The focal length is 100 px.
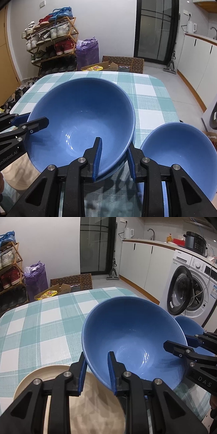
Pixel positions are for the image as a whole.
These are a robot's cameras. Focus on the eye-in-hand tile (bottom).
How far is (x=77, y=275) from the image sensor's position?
1.050 metres

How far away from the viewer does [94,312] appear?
6.10 inches

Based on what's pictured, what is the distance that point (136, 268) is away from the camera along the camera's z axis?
1.469 metres

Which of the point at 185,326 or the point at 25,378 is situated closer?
the point at 25,378

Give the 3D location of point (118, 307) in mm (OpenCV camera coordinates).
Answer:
(20, -34, 191)

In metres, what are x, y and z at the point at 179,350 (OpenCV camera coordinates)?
(0.105, 0.036, 0.121)

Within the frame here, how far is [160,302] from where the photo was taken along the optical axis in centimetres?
114.9

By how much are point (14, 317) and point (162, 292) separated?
1.475 metres

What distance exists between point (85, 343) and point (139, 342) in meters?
0.129

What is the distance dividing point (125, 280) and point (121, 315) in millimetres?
1914

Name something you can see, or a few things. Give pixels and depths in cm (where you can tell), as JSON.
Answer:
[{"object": "large blue bowl", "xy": [134, 334], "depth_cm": 21.2}, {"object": "table", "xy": [32, 334], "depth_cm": 24.8}, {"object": "washing machine", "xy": [195, 290]}, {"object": "smaller blue bowl", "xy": [189, 324]}, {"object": "purple bag", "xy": [36, 277], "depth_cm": 61.5}, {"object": "beige plate", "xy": [72, 400], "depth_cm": 14.0}]

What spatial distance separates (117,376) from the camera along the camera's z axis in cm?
7.7

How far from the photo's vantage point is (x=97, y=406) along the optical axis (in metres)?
0.135

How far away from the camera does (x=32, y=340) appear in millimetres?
232

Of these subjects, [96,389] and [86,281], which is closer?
[96,389]

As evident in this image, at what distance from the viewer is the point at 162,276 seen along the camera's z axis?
1.086 meters

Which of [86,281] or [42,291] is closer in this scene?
[42,291]

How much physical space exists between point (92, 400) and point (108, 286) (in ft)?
5.560
